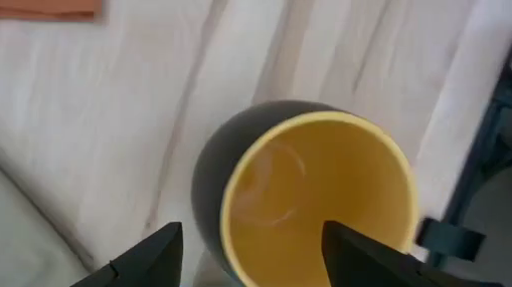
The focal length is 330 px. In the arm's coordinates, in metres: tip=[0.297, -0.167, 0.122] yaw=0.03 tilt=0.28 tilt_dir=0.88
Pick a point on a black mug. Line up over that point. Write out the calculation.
Black mug: pixel (303, 203)
Spot straight below the gripper: (206, 183)
Error right in the image ≈ 0.069 m
Error up in the image ≈ -0.015 m
Image right, in the arm's axes = (cos(yaw), sin(yaw)) = (cos(0.03), sin(0.03)) = (1.000, 0.030)
Image up, in the arm's axes = (-sin(yaw), cos(yaw)) = (-0.030, 1.000)
Move = error right × image right + error up × image up = 0.069 × (1.000, 0.030) + (-0.015) × (-0.030, 1.000) = (0.069, -0.013) m
New position = tip + move = (0.297, -0.167) + (0.069, -0.013) = (0.366, -0.180) m
Length of the move = √(0.069² + (-0.013)²) = 0.070 m
Already lined up (within 0.02 m)? 0.070 ≥ 0.02, so no
